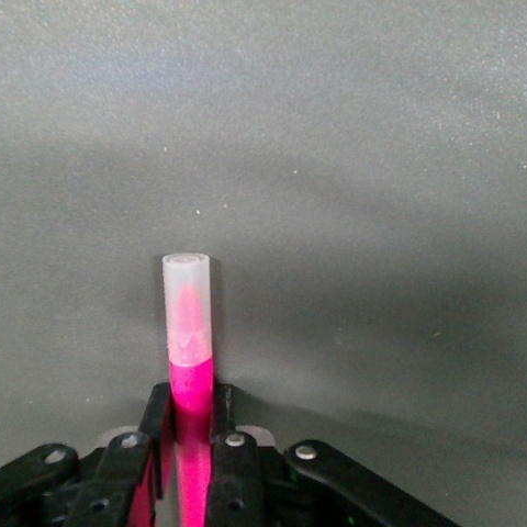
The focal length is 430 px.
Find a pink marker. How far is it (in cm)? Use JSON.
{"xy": [187, 271], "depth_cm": 13.7}
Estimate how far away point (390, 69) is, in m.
0.122
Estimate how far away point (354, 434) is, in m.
0.156
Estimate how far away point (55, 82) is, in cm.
13.0
